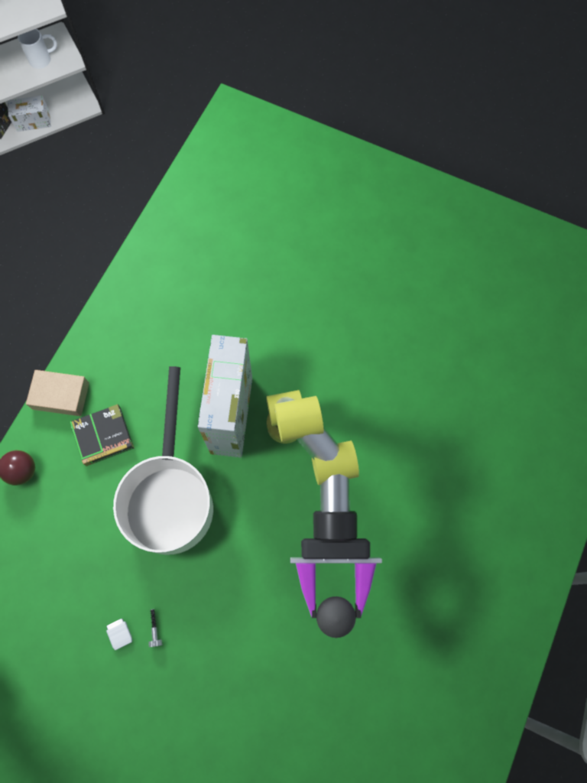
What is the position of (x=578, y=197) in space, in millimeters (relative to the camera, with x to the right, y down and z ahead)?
(982, -669, 2388)

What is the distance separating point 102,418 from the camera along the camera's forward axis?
4.423 feet

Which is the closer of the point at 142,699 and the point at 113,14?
the point at 142,699

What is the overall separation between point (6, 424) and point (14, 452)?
895 millimetres

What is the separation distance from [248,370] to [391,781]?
76.1cm

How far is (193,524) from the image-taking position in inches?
51.61

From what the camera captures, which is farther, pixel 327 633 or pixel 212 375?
pixel 212 375

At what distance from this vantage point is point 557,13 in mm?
2630

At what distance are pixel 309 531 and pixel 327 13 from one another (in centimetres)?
213.8

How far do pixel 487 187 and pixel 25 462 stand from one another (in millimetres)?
1814

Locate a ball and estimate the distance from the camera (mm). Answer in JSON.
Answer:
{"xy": [17, 467], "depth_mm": 1278}

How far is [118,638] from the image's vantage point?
1.242 metres

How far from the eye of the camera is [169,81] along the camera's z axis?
250.9cm

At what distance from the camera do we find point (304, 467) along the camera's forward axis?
53.18 inches

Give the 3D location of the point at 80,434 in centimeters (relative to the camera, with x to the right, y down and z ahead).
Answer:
(-41.2, 8.3, 133.8)

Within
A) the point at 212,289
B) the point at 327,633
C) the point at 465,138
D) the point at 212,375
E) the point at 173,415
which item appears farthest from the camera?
the point at 465,138

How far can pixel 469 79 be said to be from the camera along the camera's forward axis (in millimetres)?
2532

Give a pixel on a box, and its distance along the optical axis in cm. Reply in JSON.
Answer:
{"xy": [57, 393], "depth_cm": 134.8}

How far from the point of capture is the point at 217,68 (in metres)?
2.530
